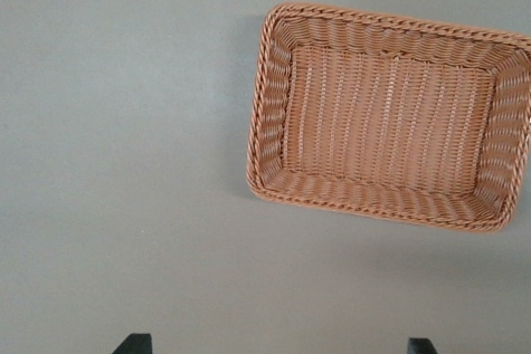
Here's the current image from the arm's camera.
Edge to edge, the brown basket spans 24.4 cm.
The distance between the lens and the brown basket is 59.0 cm.
